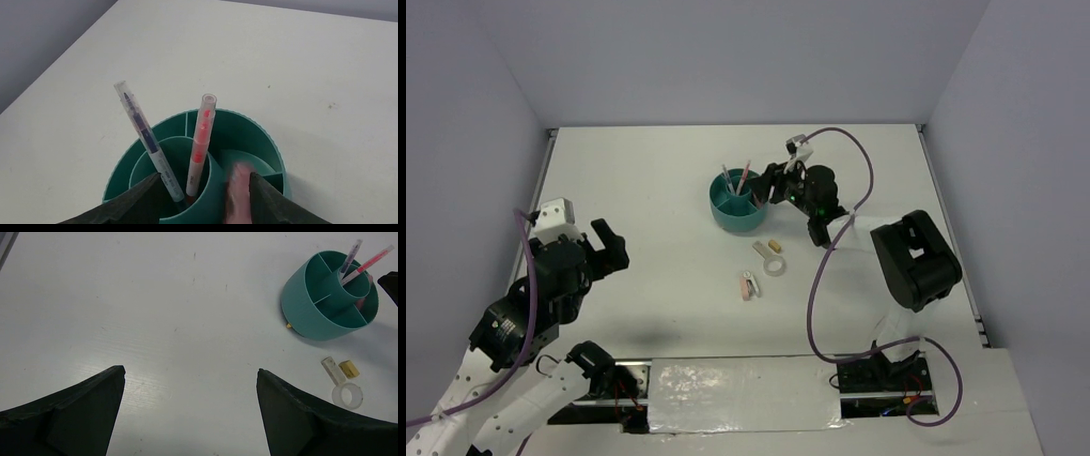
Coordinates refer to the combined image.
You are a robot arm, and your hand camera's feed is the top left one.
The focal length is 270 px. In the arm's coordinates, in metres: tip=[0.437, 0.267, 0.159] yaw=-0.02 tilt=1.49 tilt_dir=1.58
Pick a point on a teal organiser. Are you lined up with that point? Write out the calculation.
Teal organiser: at (119, 182)
Spot straight below the gripper: (229, 209)
Error right in the image ≈ -0.101 m
Error up in the image ≈ 0.039 m
Image right, in the arm's axes = (cos(yaw), sin(yaw)) = (cos(-0.02), sin(-0.02)) = (1.000, -0.020)
Image up, in the arm's axes = (-sin(yaw), cos(yaw)) = (0.020, 1.000)
Move = error right × image right + error up × image up = -0.101 × (1.000, -0.020) + 0.039 × (0.020, 1.000) = (-0.100, 0.041) m
Target = tip + move = (0.437, 0.267) + (-0.100, 0.041) = (0.337, 0.308) m
Distance to move = √((-0.100)² + 0.041²) = 0.108 m
Lined up (within 0.02 m)? 0.108 ≥ 0.02, so no
